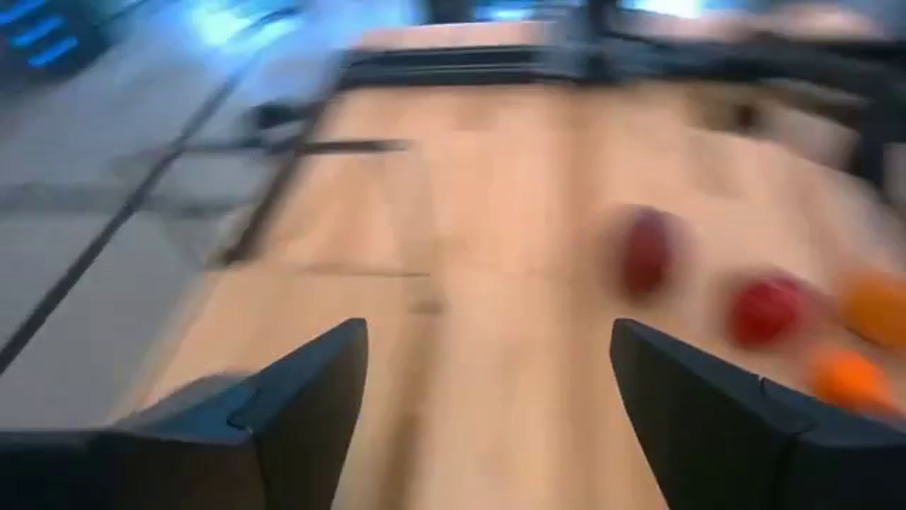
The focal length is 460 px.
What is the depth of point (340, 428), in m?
0.086
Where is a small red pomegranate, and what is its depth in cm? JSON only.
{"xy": [769, 305], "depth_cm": 33.1}
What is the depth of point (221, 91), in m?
2.478
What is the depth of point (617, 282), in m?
0.396
